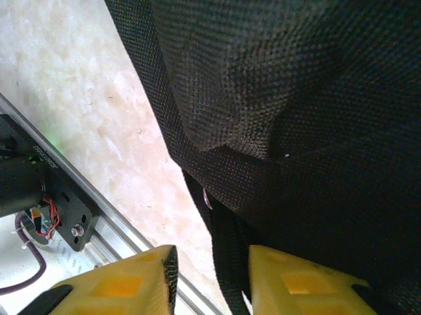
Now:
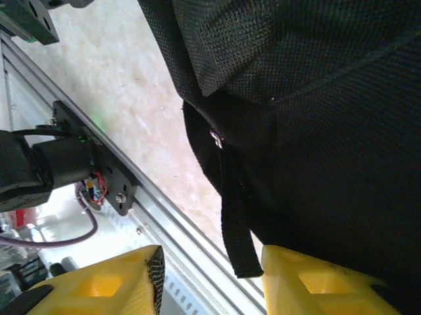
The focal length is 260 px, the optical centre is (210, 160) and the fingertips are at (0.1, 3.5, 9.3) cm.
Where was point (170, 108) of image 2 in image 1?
[149, 132]
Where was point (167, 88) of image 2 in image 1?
[146, 109]
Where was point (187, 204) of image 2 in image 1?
[161, 238]
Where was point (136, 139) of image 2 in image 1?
[103, 163]
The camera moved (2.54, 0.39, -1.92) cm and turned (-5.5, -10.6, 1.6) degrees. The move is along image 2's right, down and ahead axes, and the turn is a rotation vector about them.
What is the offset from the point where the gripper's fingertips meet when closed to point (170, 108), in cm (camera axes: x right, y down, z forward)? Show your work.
Same point in image 1: (149, 132)
Lens distortion: small
Without the rotation = (149, 132) rotated by (5.5, 10.6, -1.6) degrees = (197, 108)
Disparity in x = 197 − 170 = 27 px
Pixels from centre = 197 − 210 = -13 px
Depth = (focal length × move right − pixels from centre × move ahead) ÷ disparity = (260 × 2.54 − (-13) × (-1.92)) ÷ 27 = (660.4 − 24.96) ÷ 27 = 635.44 ÷ 27 = 23.5 cm
Right of the camera = (x − centre x) × depth ÷ focal length = (170 − 210) × 23.5 ÷ 260 = -3.6 cm
Down from the camera = (y − centre y) × depth ÷ focal length = (108 − 160) × 23.5 ÷ 260 = -4.7 cm
From the fingertips = (right, down, depth) − fingertips = (-3.6, -4.7, 23.5) − (0.1, 3.5, 9.3) = (-3.7, -8.2, 14.2) cm
Between the fingers? no
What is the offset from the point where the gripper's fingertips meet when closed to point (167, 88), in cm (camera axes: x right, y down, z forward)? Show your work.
Same point in image 1: (146, 109)
Lens distortion: small
Without the rotation = (146, 109) rotated by (5.5, 10.6, -1.6) degrees = (193, 85)
Disparity in x = 193 − 167 = 26 px
Pixels from centre = 193 − 210 = -17 px
Depth = (focal length × move right − pixels from centre × move ahead) ÷ disparity = (260 × 2.54 − (-17) × (-1.92)) ÷ 26 = (660.4 − 32.64) ÷ 26 = 627.76 ÷ 26 = 24.1 cm
Right of the camera = (x − centre x) × depth ÷ focal length = (167 − 210) × 24.1 ÷ 260 = -4.0 cm
Down from the camera = (y − centre y) × depth ÷ focal length = (88 − 160) × 24.1 ÷ 260 = -6.7 cm
From the fingertips = (right, down, depth) − fingertips = (-4.0, -6.7, 24.1) − (0.1, 3.5, 9.3) = (-4.1, -10.2, 14.8) cm
Between the fingers? no
